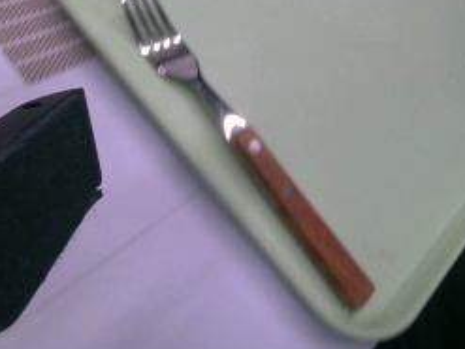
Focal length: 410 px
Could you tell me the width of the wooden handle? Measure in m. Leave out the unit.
0.015
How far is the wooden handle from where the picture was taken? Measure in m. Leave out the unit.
0.187
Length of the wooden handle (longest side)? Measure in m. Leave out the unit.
0.101
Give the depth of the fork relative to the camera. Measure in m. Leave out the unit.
0.225
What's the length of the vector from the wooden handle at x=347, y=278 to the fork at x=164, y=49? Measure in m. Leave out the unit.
0.152
